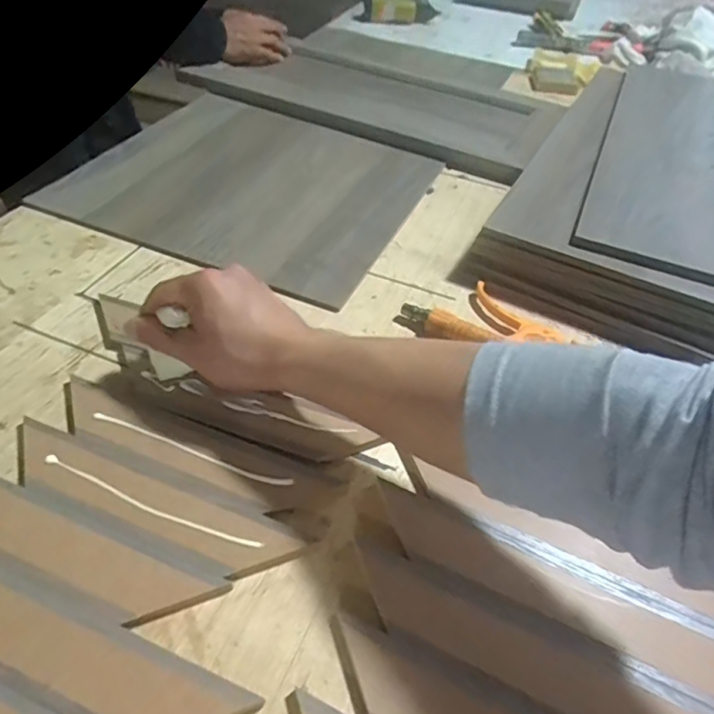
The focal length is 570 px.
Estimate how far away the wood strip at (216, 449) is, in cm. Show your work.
Opposite edges: (66, 401), (329, 504)
True size ≈ 19.1 cm
Size in the image = √((329 − 66)² + (504 − 401)²) = 282 px
Depth = focal length × true size ÷ size in the image = 570 × 19.1 ÷ 282 = 38.6 cm
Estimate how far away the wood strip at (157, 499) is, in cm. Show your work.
Opposite edges: (17, 444), (290, 559)
True size ≈ 18.8 cm
Size in the image = √((290 − 17)² + (559 − 444)²) = 296 px
Depth = focal length × true size ÷ size in the image = 570 × 18.8 ÷ 296 = 36.2 cm
